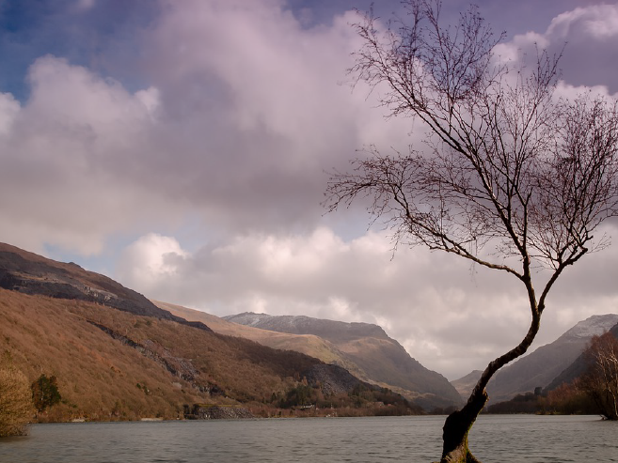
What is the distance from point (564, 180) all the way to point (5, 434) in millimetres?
71601

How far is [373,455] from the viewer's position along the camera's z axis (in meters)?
45.1

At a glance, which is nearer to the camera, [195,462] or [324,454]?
[195,462]

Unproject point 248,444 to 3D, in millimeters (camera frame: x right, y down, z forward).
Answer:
(-7508, 27013, 69716)

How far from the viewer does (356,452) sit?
50.4 m

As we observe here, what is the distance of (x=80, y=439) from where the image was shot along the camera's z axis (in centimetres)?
7862

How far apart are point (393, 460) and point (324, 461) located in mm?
5104

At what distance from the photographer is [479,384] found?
20771 millimetres

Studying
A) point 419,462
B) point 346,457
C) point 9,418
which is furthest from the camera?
point 9,418

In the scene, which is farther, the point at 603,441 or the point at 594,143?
the point at 603,441

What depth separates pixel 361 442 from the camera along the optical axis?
68.9 m

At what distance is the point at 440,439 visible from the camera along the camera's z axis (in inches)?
2837

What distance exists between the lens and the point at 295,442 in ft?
238

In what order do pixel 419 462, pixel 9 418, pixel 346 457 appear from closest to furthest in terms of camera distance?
1. pixel 419 462
2. pixel 346 457
3. pixel 9 418

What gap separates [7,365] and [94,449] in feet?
72.6

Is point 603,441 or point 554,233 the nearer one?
point 554,233

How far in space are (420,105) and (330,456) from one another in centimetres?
3432

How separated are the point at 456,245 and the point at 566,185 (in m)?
4.58

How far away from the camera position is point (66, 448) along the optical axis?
187 feet

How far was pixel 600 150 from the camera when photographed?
1928 cm

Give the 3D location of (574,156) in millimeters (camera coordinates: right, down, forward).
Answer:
(9686, -2748, 19542)

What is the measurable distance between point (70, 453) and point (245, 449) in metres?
17.3

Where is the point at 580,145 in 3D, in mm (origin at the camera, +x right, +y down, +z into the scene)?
(9910, -3154, 19505)
